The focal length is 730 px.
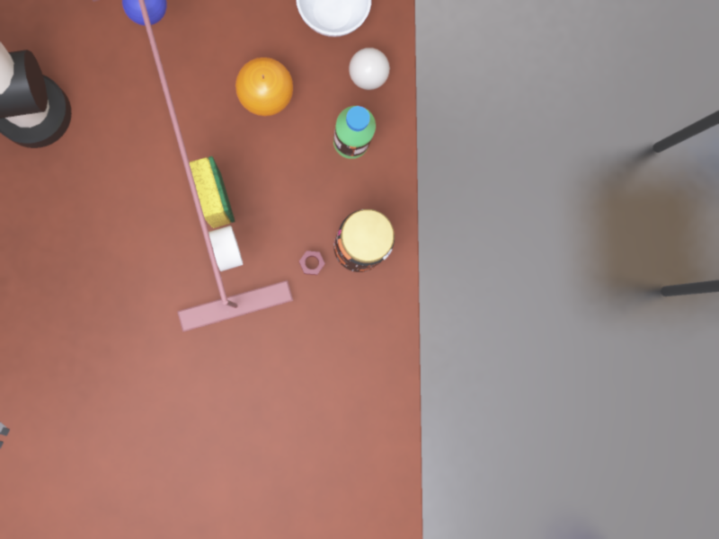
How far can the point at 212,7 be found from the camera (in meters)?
1.069

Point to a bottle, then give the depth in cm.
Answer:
(353, 132), 96.9 cm

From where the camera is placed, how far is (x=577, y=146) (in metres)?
1.895

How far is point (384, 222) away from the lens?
3.045 ft

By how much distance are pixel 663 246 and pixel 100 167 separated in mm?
1449

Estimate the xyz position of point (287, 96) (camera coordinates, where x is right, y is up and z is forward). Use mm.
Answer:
(-101, 242, 1013)

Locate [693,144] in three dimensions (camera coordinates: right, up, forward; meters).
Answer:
(0.886, 0.333, 1.924)

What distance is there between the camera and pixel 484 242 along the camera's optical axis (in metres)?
1.853

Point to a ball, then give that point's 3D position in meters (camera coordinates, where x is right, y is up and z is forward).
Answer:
[368, 68], at (0.013, 0.283, 1.023)

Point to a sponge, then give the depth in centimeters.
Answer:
(212, 192), 91.0 centimeters

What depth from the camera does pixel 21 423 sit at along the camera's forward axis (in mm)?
998

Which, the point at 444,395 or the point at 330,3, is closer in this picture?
the point at 330,3

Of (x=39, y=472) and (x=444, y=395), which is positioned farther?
(x=444, y=395)

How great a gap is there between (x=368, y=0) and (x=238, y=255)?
426mm

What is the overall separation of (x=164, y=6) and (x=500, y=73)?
115.9 centimetres

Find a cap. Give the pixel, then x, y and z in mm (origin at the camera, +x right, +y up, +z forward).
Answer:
(226, 248), at (-168, 27, 911)

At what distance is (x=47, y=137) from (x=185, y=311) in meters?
0.305

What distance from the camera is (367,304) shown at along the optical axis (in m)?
1.052

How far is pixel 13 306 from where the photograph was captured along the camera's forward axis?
39.74 inches

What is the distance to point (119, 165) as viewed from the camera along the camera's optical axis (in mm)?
1038

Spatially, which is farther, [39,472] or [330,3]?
[330,3]
